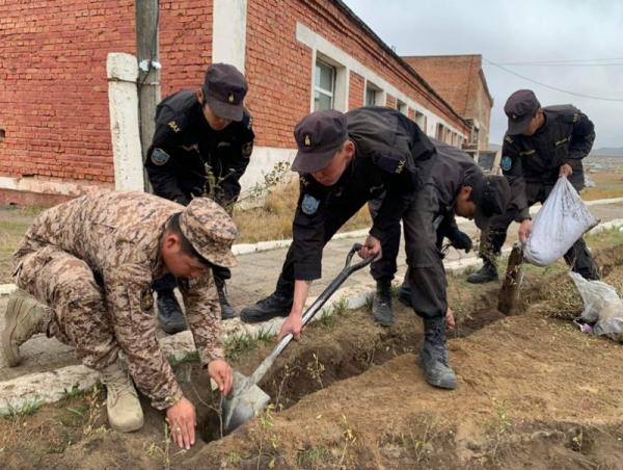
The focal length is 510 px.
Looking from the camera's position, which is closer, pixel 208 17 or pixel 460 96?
pixel 208 17

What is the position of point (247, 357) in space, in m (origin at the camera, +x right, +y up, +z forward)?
(-0.37, -0.70, 2.94)

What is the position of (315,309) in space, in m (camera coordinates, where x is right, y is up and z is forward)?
(0.02, -0.42, 2.89)

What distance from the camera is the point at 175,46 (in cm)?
696

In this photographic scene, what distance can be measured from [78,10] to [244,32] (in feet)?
8.48

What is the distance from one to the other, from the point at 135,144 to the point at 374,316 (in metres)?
3.34

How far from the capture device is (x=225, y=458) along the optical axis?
2076 millimetres

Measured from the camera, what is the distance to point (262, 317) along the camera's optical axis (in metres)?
3.31

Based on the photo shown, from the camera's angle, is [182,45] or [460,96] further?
[460,96]

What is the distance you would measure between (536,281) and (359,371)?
2.49 metres

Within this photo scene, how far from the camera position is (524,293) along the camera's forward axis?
4.70m

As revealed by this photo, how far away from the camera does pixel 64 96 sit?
7.94 meters

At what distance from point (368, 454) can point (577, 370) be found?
1701mm

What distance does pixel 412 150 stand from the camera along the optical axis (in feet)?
10.0

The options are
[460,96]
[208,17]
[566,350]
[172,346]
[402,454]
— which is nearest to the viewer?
[402,454]

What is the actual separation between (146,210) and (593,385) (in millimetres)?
2631

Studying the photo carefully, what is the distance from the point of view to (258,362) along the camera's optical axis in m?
2.93

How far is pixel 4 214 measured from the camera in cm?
778

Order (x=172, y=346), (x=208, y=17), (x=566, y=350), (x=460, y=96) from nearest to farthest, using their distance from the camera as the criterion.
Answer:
(x=172, y=346), (x=566, y=350), (x=208, y=17), (x=460, y=96)

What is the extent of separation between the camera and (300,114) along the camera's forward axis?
927cm

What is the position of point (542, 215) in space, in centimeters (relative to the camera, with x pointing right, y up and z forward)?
(184, 15, 410)

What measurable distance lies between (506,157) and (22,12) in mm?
7704

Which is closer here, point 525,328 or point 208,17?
point 525,328
